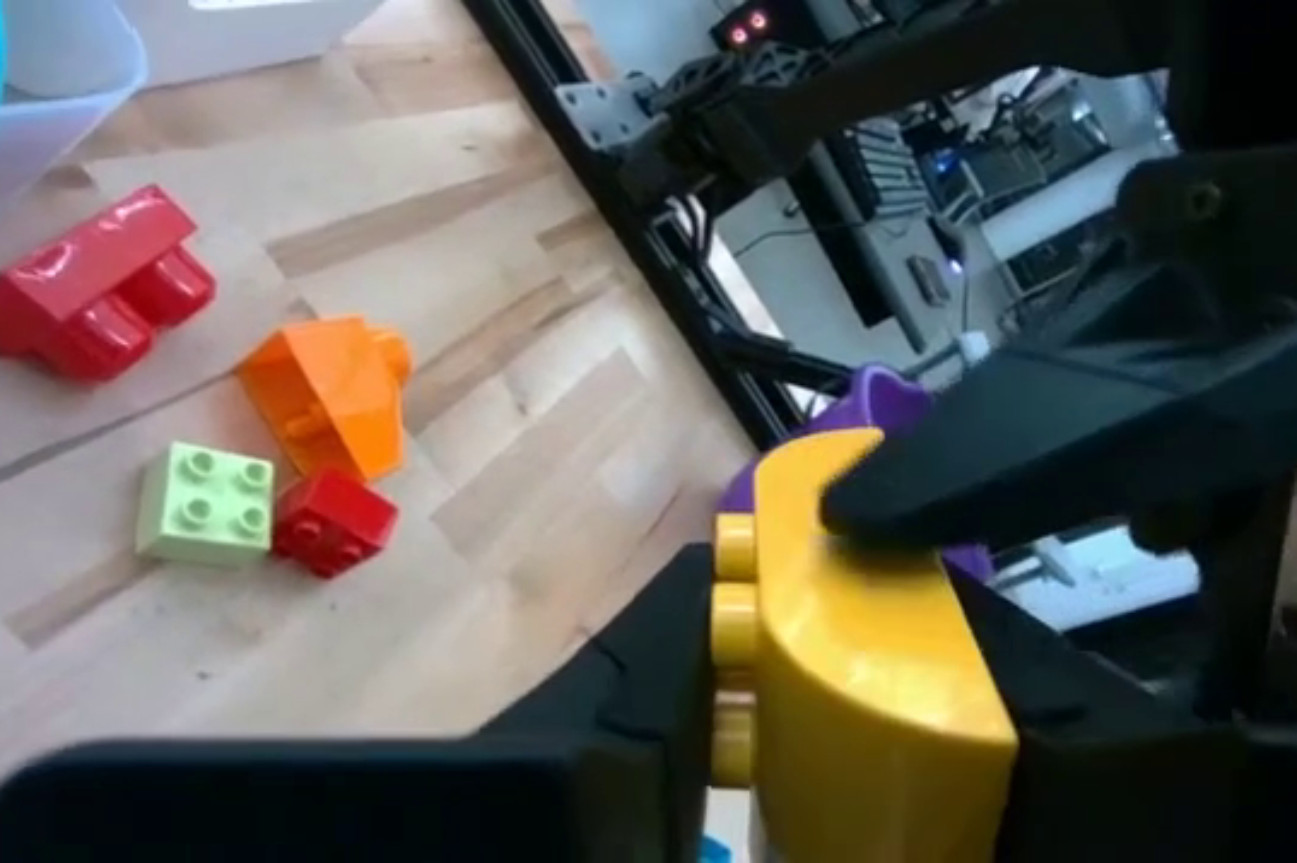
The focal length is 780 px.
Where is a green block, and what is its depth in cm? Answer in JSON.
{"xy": [222, 505], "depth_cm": 24.5}
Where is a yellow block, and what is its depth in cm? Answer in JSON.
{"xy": [854, 627], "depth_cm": 7.0}
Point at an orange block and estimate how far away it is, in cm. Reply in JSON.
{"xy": [341, 394], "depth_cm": 28.5}
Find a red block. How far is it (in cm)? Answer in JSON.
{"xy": [85, 280], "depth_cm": 22.8}
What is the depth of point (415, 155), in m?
0.423
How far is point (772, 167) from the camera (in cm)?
52.3
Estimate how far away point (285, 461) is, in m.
0.290
